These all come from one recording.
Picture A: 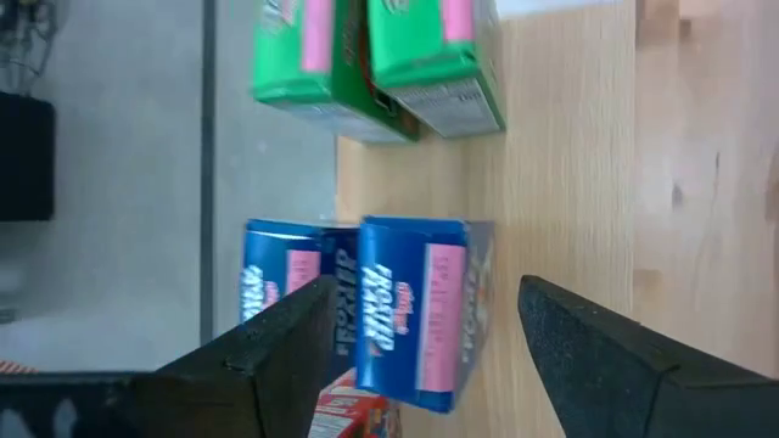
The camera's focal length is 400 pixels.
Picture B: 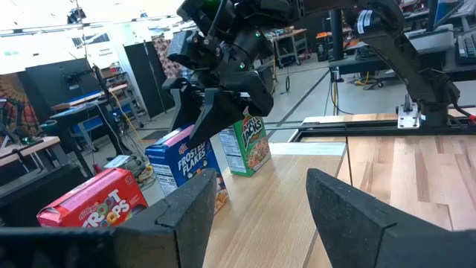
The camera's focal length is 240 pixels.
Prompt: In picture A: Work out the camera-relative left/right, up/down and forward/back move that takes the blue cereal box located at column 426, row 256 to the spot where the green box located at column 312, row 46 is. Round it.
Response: left 5 cm, up 8 cm and forward 2 cm

